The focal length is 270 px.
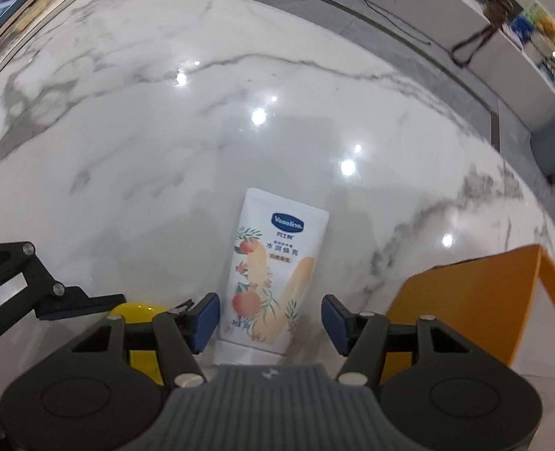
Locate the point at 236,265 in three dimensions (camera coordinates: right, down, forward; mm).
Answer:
(-23, 22, 156)

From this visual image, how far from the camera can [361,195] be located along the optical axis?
7.96 inches

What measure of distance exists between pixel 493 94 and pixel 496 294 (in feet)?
4.877

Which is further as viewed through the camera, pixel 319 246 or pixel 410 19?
pixel 410 19

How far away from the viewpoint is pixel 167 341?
71 millimetres

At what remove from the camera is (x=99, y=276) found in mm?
157

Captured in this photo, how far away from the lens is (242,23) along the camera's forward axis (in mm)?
238

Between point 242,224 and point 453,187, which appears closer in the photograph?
point 242,224

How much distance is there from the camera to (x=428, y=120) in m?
0.240

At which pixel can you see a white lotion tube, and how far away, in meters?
[273, 278], 0.154 meters

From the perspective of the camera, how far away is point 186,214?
0.582ft

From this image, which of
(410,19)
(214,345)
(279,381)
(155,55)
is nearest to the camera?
(279,381)

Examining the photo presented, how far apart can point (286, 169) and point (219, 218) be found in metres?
0.059

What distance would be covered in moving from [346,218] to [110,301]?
0.533 ft

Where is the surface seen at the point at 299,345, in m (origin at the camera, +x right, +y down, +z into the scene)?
(0.014, 0.076, 0.167)

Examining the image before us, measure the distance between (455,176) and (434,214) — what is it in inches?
2.22

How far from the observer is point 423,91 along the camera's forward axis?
0.253m

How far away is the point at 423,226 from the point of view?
8.08 inches
